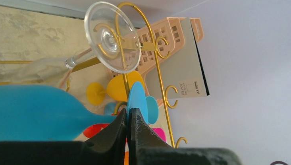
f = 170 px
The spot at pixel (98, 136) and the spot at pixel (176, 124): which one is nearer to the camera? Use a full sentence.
Of the spot at pixel (98, 136) and the spot at pixel (176, 124), nearest the camera position is the spot at pixel (98, 136).

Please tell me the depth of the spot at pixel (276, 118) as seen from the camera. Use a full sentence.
The spot at pixel (276, 118) lies at roughly 69.0 centimeters from the camera.

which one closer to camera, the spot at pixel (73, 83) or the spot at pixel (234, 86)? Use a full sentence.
Weighing the spot at pixel (73, 83) against the spot at pixel (234, 86) for camera distance, the nearer is the spot at pixel (73, 83).

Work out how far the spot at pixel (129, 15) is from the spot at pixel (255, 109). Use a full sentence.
Going straight from the spot at pixel (129, 15) to the spot at pixel (255, 109) covers 65.8 centimeters.

